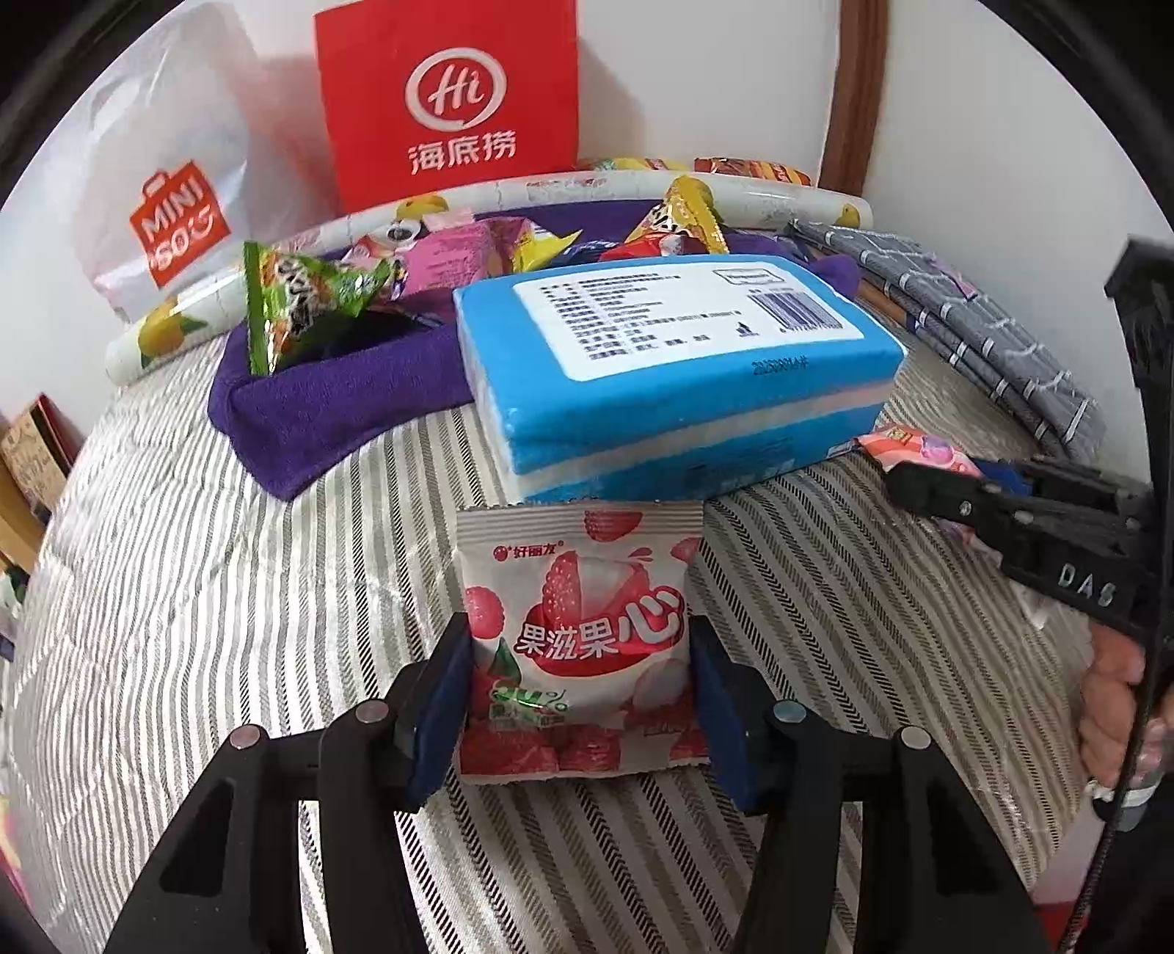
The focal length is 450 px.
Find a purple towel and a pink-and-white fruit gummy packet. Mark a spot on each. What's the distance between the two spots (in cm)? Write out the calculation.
Purple towel: pixel (291, 425), depth ~ 15.7 cm
Pink-and-white fruit gummy packet: pixel (572, 591), depth ~ 10.4 cm
Gap in the image plane ~ 12.9 cm
Depth gap = 15.7 - 10.4 = 5.3 cm
Total distance = sqrt(gap in the image plane**2 + depth gap**2) = sqrt(12.9**2 + 5.3**2) = 13.9 cm
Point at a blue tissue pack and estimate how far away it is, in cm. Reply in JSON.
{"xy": [690, 376], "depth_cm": 11.2}
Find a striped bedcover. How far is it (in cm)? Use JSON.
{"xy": [258, 584], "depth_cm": 13.6}
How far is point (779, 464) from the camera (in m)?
0.15
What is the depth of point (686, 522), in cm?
11.1
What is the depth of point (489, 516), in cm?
10.3
